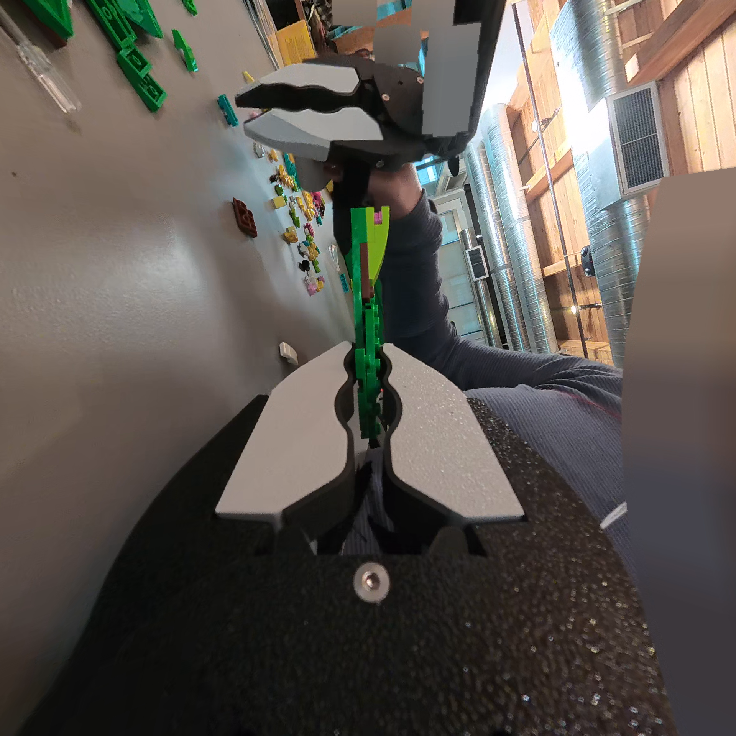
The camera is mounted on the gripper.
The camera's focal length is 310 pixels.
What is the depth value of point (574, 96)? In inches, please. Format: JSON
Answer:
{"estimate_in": 96.0}
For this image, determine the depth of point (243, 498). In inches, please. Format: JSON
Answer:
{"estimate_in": 2.6}
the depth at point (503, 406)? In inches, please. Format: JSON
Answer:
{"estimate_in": 12.2}
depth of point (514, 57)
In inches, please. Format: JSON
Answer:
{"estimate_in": 157.3}
